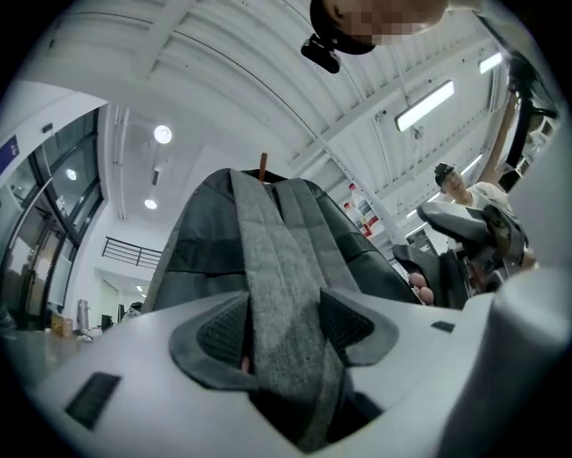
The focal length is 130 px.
| the point at 302,131 → the point at 273,108 length (metres) | 0.41 |
| the point at 279,130 distance from lens (metres) | 1.25 |
| camera range to the point at 410,233 (metres) | 3.32 |
